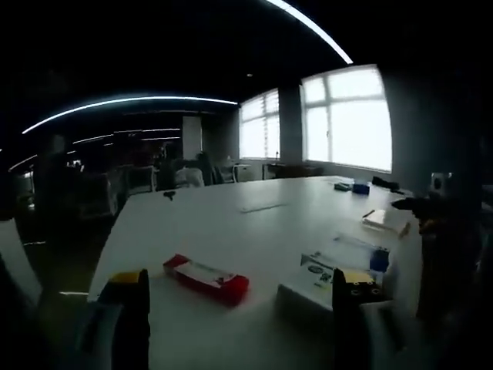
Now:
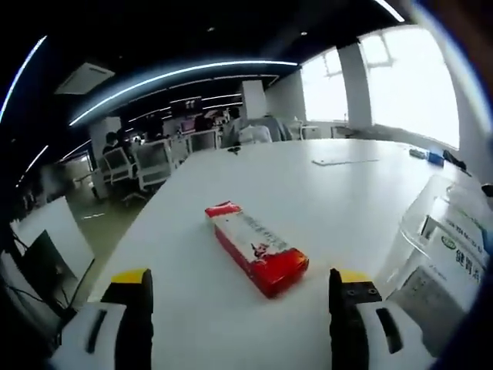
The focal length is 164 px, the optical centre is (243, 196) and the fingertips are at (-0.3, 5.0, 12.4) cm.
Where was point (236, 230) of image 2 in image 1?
[195, 272]
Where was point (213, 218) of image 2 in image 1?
[174, 268]
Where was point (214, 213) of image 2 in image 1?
[173, 265]
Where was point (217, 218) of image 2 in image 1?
[177, 268]
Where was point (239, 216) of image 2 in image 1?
[192, 264]
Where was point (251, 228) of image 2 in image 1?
[204, 270]
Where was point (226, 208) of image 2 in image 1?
[179, 260]
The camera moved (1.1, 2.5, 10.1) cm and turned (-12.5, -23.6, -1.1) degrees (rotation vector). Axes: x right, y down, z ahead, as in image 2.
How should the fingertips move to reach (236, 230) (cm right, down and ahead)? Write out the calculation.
Same point in image 1: (195, 272)
Lens distortion: too large to triangulate
Depth ≈ 16.9 cm
Right of the camera = (x - centre x) * depth / focal length = (236 - 243) * 16.9 / 164 = -0.7 cm
Down from the camera = (y - centre y) * depth / focal length = (230 - 196) * 16.9 / 164 = 3.5 cm
Offset = (right, down, depth) - fingertips = (-0.7, 3.5, 16.9) - (-0.3, 5.0, 12.4) = (-0.4, -1.5, 4.5) cm
Would closing now pinch that exact spot? no
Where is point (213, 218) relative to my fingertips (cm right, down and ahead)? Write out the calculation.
Same point in image 1: (174, 268)
Lens distortion: too large to triangulate
Depth ≈ 19.4 cm
Right of the camera = (x - centre x) * depth / focal length = (213 - 243) * 19.4 / 164 = -3.5 cm
Down from the camera = (y - centre y) * depth / focal length = (218 - 196) * 19.4 / 164 = 2.6 cm
Offset = (right, down, depth) - fingertips = (-3.5, 2.6, 19.4) - (-0.3, 5.0, 12.4) = (-3.2, -2.4, 7.0) cm
Would closing now pinch that exact spot? no
